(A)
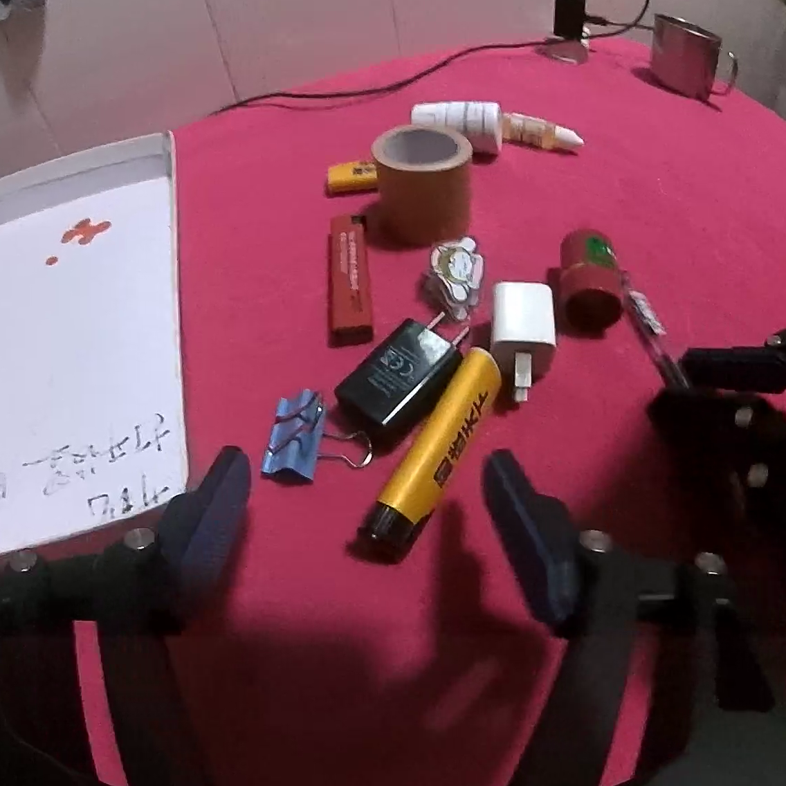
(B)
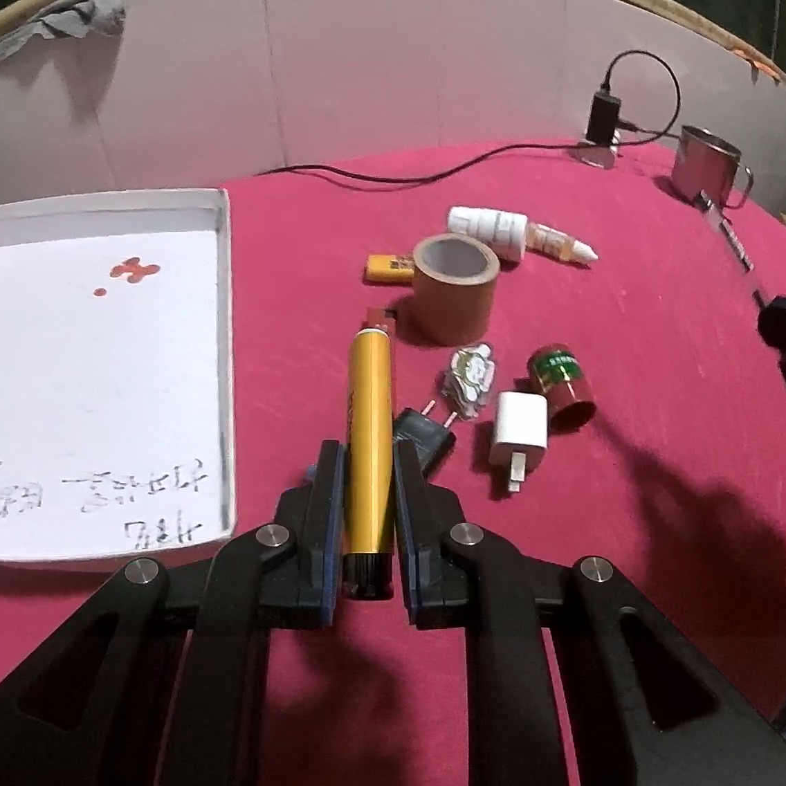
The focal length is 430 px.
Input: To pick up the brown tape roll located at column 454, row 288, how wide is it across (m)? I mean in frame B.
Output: 0.05 m
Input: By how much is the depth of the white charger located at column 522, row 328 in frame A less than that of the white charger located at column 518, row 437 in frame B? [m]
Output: 0.03 m
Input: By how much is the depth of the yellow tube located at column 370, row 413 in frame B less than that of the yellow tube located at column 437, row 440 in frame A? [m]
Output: 0.02 m
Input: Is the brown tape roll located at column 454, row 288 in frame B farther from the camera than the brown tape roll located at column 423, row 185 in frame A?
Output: yes
